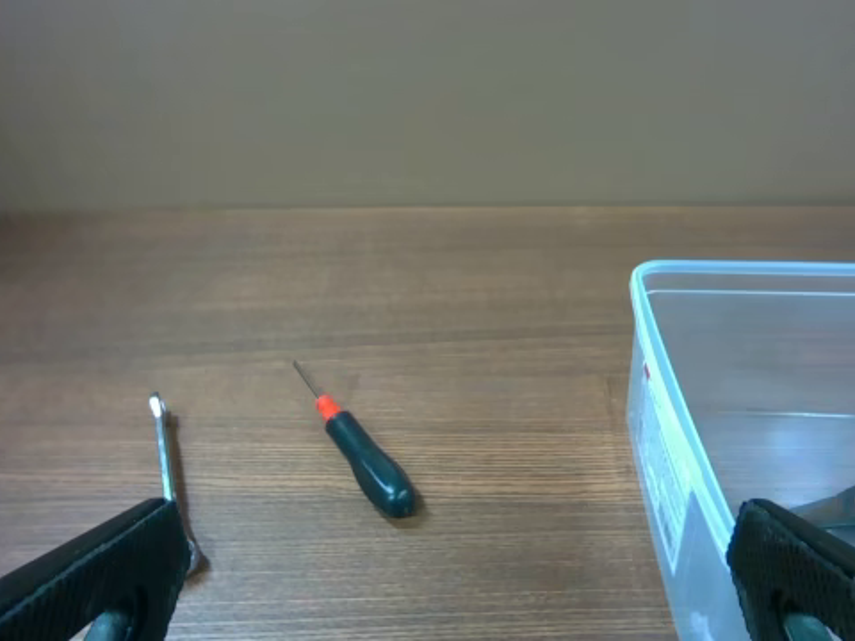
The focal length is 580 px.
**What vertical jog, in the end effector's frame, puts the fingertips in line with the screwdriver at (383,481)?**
Move 0.129 m down.

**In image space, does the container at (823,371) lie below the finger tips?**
No.

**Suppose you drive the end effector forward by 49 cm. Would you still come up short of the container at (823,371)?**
no

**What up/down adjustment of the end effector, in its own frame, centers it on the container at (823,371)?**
Move the gripper 0.097 m down.

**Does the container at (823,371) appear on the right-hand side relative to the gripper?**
yes

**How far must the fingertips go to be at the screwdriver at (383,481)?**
It's 0.207 m.

